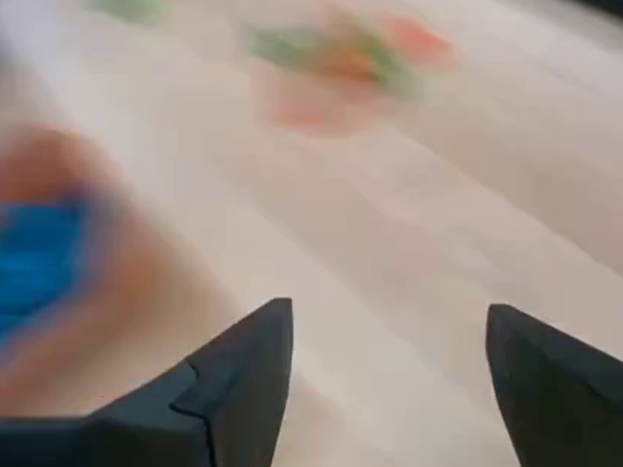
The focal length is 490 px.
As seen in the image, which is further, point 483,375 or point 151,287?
point 151,287

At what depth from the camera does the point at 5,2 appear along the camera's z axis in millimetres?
466

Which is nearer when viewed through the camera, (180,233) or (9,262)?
(9,262)

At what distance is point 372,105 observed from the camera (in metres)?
0.314

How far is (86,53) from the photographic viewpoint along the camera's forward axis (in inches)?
15.79

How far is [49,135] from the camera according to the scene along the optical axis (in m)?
0.268

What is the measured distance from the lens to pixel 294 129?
316 mm

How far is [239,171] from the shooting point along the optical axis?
0.308m

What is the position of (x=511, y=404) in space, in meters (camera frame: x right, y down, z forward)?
(0.039, 0.033, 0.091)

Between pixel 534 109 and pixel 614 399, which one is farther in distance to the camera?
pixel 534 109

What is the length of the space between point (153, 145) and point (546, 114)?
251 millimetres

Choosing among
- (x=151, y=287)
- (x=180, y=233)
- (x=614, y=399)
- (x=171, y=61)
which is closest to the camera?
(x=614, y=399)

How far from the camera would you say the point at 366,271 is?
0.837 ft

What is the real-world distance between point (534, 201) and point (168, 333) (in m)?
0.206

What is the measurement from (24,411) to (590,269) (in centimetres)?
29.1

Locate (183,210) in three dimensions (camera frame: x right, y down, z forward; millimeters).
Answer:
(-76, -14, 300)

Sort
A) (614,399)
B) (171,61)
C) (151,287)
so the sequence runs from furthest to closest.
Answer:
1. (171,61)
2. (151,287)
3. (614,399)

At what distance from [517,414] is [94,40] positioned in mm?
430

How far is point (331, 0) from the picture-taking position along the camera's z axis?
377mm

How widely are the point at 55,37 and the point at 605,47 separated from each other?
1.385 ft

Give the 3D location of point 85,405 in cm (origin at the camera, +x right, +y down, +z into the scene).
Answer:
(-11.2, 8.6, 25.0)

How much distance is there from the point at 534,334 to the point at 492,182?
7.82 inches

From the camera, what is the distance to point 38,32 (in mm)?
431
